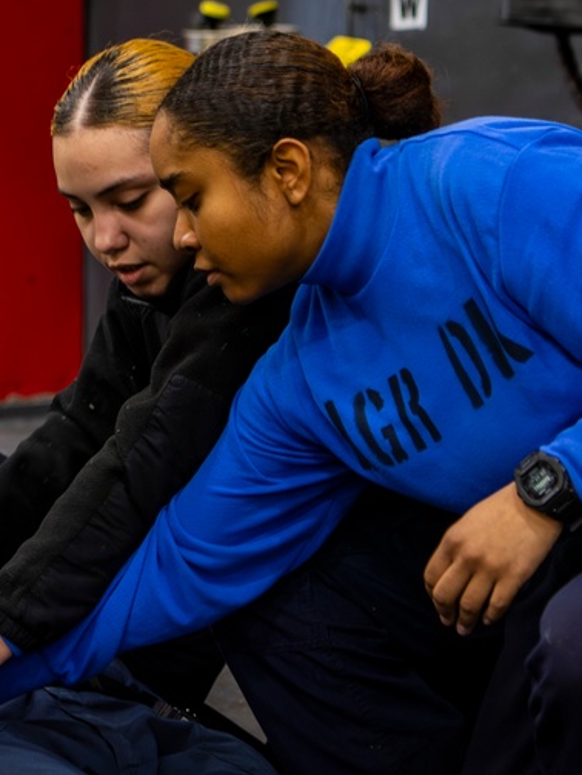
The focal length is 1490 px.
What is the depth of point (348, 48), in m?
3.533
